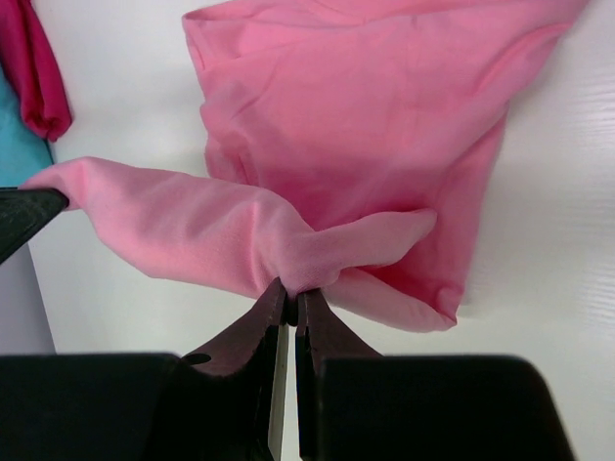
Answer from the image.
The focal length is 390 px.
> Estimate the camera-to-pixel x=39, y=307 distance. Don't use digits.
Seven hundred two millimetres.
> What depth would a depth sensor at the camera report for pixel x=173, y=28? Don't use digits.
Three hundred fifty-six millimetres.
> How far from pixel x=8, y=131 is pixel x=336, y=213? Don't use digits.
Four hundred eighty millimetres.
